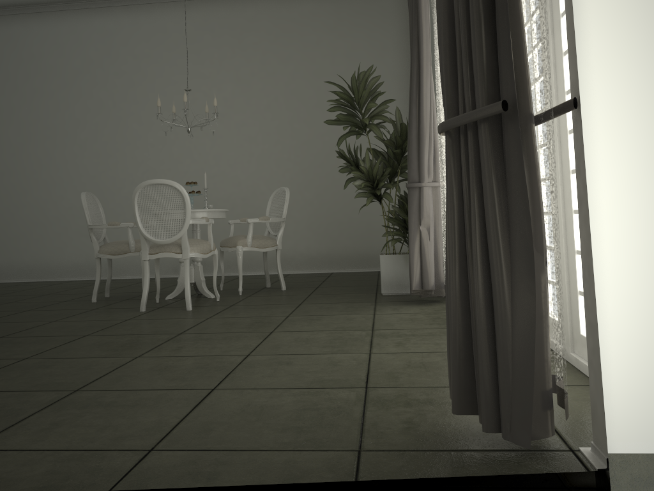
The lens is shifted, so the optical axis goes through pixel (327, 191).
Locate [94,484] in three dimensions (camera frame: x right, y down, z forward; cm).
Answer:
(-60, 75, 145)

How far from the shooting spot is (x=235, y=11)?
794cm

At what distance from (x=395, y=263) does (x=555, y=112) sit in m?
3.55

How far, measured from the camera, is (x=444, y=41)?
6.00 feet

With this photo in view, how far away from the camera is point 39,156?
8123 millimetres

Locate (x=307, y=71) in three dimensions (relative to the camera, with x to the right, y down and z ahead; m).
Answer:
(-0.27, -1.66, 7.79)

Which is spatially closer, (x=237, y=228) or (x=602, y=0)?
(x=602, y=0)

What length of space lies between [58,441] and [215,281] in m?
3.25

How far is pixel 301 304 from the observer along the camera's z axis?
182 inches

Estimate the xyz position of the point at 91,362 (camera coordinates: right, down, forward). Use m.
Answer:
(-1.19, 0.86, 2.84)

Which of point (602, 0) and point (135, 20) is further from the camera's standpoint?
point (135, 20)

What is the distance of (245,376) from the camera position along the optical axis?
2.45 m

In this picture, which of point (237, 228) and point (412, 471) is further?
point (237, 228)

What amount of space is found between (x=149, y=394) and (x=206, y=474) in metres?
0.85

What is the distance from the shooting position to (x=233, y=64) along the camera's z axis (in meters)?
7.91

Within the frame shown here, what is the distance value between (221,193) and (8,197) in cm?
316

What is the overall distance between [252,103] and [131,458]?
6566 mm

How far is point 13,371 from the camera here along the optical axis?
8.91 ft

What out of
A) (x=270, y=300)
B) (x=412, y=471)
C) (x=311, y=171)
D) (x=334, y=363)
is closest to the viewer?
(x=412, y=471)

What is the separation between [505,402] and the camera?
5.07 ft

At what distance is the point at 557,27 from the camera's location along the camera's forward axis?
247 cm

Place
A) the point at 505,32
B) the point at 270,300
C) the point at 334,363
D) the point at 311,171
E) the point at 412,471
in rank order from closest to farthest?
1. the point at 412,471
2. the point at 505,32
3. the point at 334,363
4. the point at 270,300
5. the point at 311,171

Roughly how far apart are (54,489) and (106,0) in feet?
26.1
